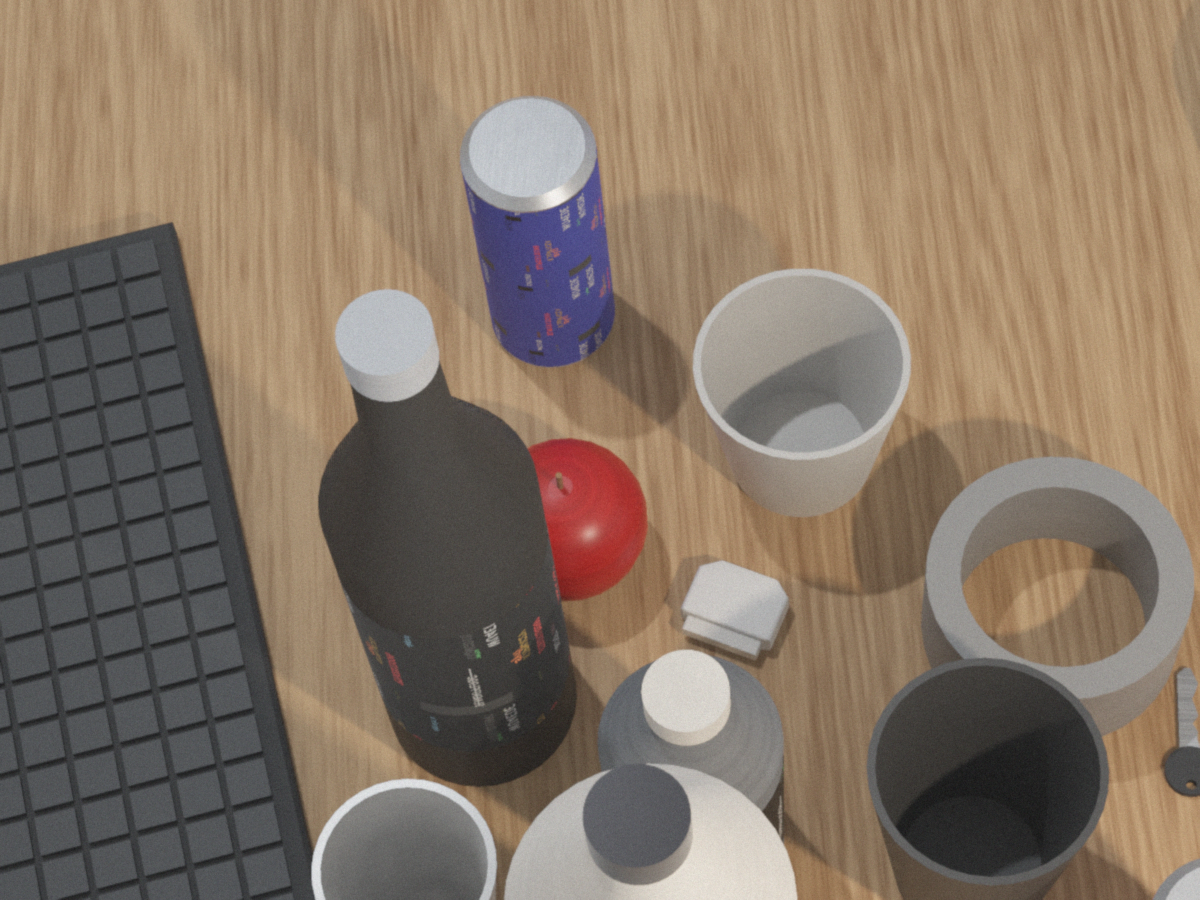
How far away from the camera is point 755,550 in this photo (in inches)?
44.95

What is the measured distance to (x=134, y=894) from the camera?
3.524ft

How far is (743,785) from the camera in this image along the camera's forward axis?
3.200 ft

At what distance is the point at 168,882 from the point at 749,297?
0.322 m

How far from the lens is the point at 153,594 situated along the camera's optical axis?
1.131 metres

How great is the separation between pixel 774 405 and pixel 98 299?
0.960 feet

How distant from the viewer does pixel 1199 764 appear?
42.71 inches

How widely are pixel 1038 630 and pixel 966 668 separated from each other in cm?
12.6

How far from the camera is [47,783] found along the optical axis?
109.7 centimetres

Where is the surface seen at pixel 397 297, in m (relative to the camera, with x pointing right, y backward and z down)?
(-0.062, -0.857, -0.047)

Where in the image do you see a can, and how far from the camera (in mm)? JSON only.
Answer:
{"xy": [540, 229], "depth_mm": 1081}

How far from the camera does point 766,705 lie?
39.00 inches

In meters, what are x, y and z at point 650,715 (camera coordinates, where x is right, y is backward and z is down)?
(0.017, -0.948, 0.090)

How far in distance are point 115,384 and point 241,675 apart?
0.482ft

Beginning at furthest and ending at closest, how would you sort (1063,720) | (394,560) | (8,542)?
(8,542) > (1063,720) > (394,560)

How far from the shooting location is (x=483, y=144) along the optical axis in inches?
42.48

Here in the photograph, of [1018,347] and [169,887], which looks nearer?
[169,887]
